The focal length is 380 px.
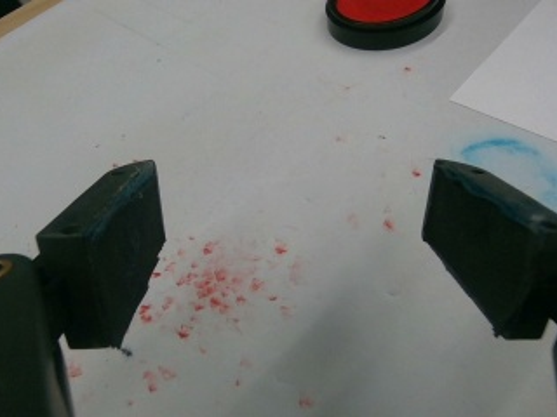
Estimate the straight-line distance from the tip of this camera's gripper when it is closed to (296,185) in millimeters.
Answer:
69

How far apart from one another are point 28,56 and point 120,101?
0.408ft

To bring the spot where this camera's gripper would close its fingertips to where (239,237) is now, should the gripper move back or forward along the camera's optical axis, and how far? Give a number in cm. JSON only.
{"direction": "forward", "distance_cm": 5.8}

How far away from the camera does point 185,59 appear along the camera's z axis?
251 mm

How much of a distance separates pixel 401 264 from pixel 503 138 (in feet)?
0.259

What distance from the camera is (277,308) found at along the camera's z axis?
0.145 m

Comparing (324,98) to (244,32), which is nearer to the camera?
(324,98)

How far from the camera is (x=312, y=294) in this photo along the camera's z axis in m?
0.146

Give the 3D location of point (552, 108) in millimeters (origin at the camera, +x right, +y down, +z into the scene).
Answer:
(125, -46, 173)

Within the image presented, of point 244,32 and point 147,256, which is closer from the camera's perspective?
point 147,256

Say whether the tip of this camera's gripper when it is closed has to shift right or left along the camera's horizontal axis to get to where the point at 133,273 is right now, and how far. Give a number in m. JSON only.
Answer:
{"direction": "left", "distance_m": 0.038}

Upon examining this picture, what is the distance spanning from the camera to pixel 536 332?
0.265 feet

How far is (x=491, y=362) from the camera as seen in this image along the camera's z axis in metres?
0.122

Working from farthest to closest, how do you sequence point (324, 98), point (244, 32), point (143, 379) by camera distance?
point (244, 32), point (324, 98), point (143, 379)

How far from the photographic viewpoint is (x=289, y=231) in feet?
0.534

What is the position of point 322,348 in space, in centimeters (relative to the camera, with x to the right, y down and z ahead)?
(1.6, 5.0, 13.4)

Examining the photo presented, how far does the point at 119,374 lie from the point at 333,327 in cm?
8.3

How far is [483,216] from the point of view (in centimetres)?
8.6

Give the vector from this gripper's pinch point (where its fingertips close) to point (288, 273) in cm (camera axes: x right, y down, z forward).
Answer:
(0.0, 3.1, 4.5)

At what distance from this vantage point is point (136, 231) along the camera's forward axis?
91 millimetres

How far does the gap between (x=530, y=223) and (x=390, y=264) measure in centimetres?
7.5

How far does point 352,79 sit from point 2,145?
0.220 meters

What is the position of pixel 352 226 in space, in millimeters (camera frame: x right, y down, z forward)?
(31, 8, 159)

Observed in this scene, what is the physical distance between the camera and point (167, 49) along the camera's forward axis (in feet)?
0.859

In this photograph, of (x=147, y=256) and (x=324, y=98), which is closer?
(x=147, y=256)

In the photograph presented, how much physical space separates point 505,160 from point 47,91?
0.284m

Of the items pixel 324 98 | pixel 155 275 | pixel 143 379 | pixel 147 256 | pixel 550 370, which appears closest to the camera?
pixel 147 256
